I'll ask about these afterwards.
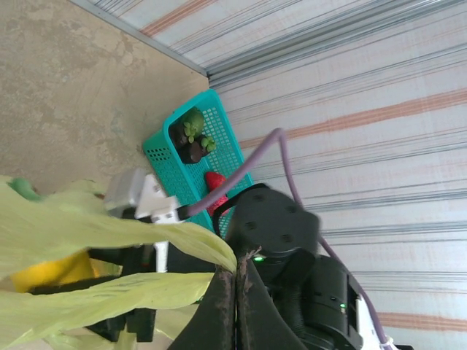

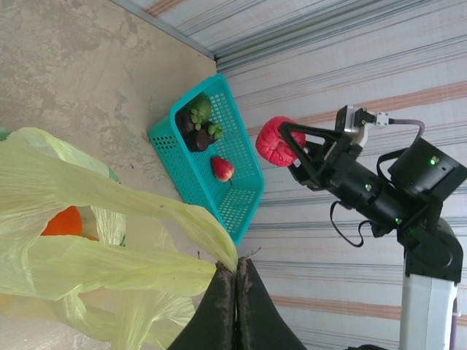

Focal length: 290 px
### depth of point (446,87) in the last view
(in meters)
0.652 meters.

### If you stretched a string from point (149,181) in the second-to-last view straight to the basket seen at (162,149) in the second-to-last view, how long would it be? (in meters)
0.362 meters.

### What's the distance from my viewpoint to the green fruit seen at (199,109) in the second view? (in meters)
0.680 meters.

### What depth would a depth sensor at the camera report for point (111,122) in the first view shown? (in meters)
0.564 meters.

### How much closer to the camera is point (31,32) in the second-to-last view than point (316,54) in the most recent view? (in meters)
0.339 meters.

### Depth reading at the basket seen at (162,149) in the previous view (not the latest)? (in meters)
0.578 meters.

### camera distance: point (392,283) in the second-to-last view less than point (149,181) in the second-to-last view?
No.

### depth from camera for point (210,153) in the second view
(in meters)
0.793 meters.

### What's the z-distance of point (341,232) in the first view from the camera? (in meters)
0.781 meters.

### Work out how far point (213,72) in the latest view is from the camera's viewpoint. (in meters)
0.864 meters.

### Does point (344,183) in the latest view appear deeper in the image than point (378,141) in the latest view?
No.

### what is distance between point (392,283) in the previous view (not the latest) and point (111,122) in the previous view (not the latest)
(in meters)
0.773 meters.

